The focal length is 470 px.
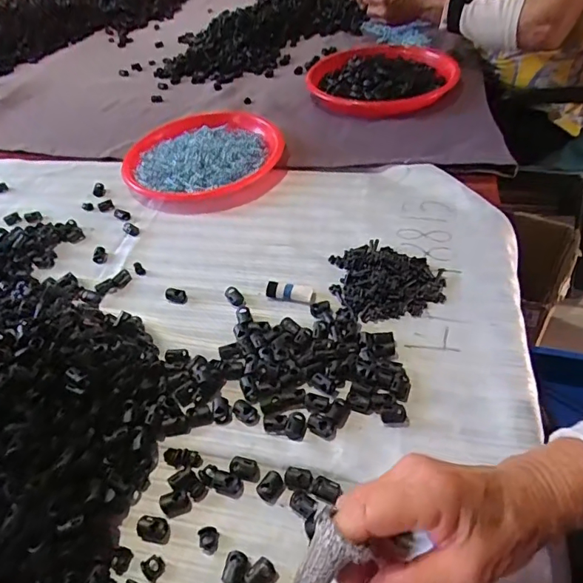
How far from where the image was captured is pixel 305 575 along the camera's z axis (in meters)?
0.24

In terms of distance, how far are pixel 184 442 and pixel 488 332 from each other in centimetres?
27.7

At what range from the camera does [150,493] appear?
354 millimetres

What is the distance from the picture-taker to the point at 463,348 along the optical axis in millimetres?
410

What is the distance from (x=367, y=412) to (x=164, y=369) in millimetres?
182

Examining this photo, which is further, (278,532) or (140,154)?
(140,154)

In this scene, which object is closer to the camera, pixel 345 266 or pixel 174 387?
pixel 174 387

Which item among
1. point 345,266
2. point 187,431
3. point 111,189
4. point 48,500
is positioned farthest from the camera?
point 111,189

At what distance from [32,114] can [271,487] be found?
81.4 cm

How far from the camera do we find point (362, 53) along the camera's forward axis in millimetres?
706

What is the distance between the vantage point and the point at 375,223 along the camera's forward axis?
0.53m

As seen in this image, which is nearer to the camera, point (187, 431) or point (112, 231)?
point (187, 431)

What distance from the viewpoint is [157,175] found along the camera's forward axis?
24.91 inches

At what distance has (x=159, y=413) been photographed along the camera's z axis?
0.38 metres

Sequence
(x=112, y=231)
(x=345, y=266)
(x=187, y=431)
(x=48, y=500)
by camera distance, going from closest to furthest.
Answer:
1. (x=48, y=500)
2. (x=187, y=431)
3. (x=345, y=266)
4. (x=112, y=231)

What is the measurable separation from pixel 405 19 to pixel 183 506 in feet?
2.35

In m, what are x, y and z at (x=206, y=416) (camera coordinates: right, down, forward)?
(-0.070, 0.104, 0.388)

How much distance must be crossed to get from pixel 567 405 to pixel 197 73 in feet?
2.68

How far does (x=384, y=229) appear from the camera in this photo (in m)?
0.52

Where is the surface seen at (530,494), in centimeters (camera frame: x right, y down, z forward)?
(12.7, 10.8, 24.8)

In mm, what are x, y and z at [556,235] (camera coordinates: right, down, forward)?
(441, -93, 777)

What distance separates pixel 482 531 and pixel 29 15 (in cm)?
128.8

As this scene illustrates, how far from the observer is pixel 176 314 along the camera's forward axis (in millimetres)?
475
